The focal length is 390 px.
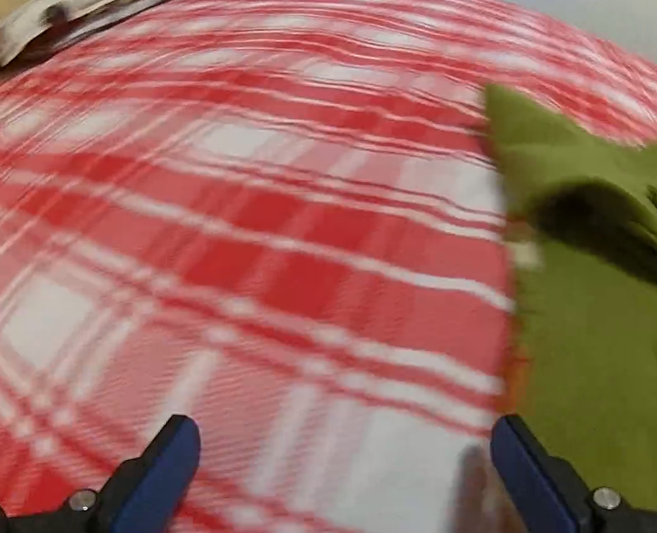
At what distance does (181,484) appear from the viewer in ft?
0.302

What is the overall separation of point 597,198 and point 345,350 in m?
0.149

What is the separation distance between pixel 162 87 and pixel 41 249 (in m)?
0.229

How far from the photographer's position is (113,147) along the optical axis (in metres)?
0.251

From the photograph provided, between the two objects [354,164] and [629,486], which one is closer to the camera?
[629,486]

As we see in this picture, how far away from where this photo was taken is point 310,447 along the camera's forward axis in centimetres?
11.5

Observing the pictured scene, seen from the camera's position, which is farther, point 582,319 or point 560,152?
point 560,152

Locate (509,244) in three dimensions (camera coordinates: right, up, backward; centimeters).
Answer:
(8.9, 1.3, -17.7)

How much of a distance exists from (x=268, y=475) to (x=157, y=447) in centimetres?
3.9

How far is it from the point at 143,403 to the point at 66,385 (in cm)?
3.9

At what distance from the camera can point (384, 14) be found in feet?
1.826

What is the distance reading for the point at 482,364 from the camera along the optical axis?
5.33 inches

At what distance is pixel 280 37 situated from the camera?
0.440 meters

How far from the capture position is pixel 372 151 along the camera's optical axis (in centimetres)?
24.1

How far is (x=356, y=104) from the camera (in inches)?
11.66

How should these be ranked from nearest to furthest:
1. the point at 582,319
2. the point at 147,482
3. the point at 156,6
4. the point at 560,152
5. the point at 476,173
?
the point at 147,482 < the point at 582,319 < the point at 560,152 < the point at 476,173 < the point at 156,6

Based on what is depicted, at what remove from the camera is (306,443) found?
0.379ft

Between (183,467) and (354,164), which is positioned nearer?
(183,467)

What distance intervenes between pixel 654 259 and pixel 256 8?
0.714m

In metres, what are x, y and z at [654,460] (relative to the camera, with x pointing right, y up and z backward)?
(0.133, -0.074, -0.099)

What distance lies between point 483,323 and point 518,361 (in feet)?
0.077

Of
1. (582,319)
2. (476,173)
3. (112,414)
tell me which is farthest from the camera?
(476,173)

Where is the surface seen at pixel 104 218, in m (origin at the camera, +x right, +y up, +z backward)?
(-0.126, 0.030, -0.191)
